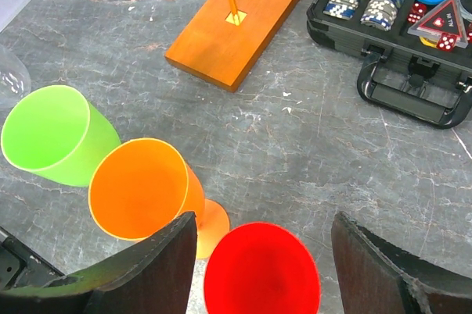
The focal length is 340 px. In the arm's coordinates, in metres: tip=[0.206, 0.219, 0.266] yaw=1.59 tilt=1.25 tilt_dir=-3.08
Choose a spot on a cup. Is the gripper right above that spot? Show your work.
Cup: pixel (60, 137)
Spot straight below the gripper: (283, 254)
Gap right in the picture ≈ -0.225 m
Gap up in the picture ≈ 0.122 m
Picture right, in the arm's axes = (cos(yaw), sin(yaw)) = (cos(1.59), sin(1.59)) = (-0.019, 1.000)
Picture up, in the arm's axes = (-sin(yaw), cos(yaw)) = (-1.000, -0.019)
Move = gap right * picture right + gap up * picture up = -0.225 * (-0.019, 1.000) + 0.122 * (-1.000, -0.019) = (-0.118, -0.227) m
Target = tip + move = (0.206, 0.219) + (-0.118, -0.227) = (0.088, -0.008) m
Distance to move = sqrt((-0.118)^2 + (-0.227)^2) = 0.256 m
Lined up (within 0.02 m)? 0.256 >= 0.02, so no
